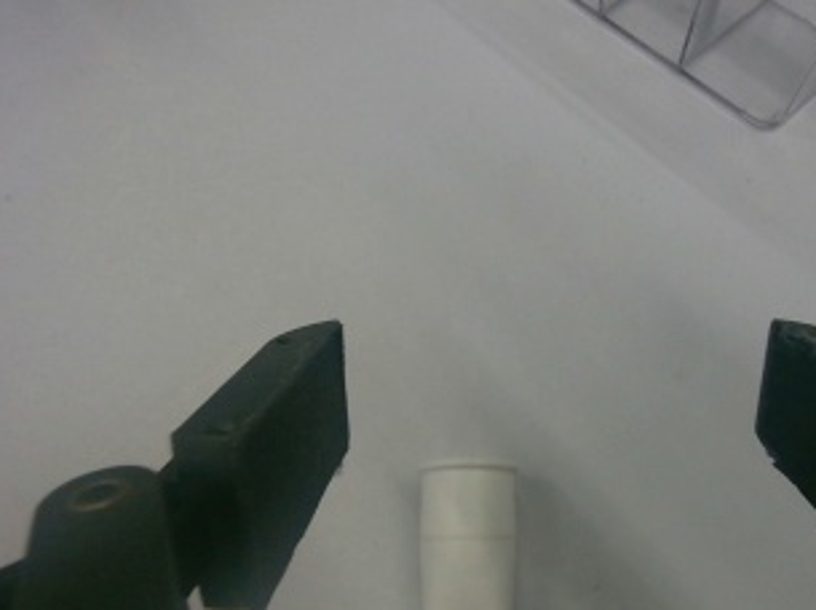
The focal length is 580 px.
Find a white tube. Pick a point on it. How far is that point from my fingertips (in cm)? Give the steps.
Where the fingertips would meet: at (545, 354), depth ≈ 11.2 cm
White tube: at (466, 488), depth ≈ 14.7 cm
Ahead = object depth − fingertip depth = 14.7 − 11.2 = 3.5 cm
Right of the fingertips ≈ -1.7 cm
Down from the fingertips ≈ 3.6 cm
Straight-line distance = √(ahead² + right² + down²) = √(3.5² + (-1.7)² + 3.6²) = 5.3 cm
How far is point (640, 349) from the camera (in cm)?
17.9
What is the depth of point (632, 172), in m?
0.21
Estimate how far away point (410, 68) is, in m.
0.23
